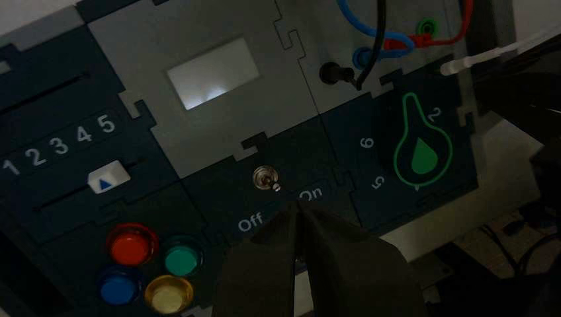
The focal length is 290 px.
Find the depth of the green knob at column 423, row 155. Report lengths in metres. Answer in JSON.

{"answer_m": 0.178}

In the actual world, the white slider at column 107, row 177 is how far from the top switch at column 264, row 179? Report lengths in metres. Answer in JSON.

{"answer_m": 0.091}

What's the actual width across the top switch at column 264, row 179? Report lengths in metres. Answer in JSON.

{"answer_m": 0.017}

How far into the scene is the white slider at column 107, row 177, counting from the camera? Report lengths in metres. Answer in JSON.

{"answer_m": 0.158}

